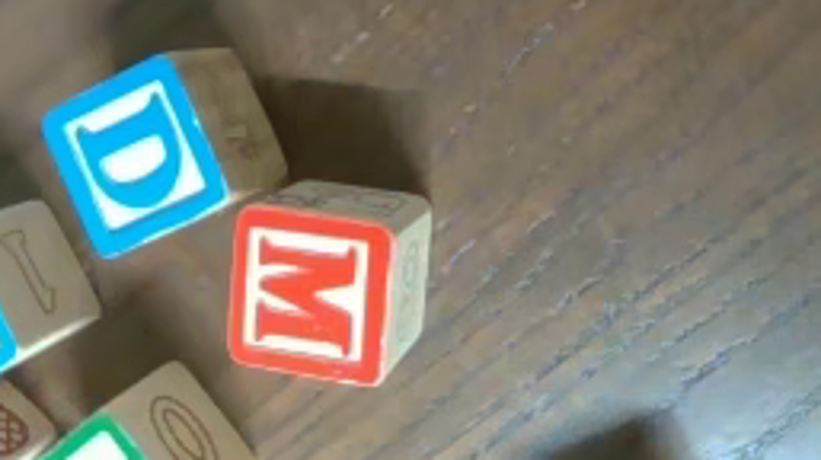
Does the blue-faced cube at (164,148) span more than 60 mm in width? Write 1 for yes and 0 for no.
0
Give the horizontal direction the blue-faced cube at (164,148) has to move in to be centred in the image.
Right
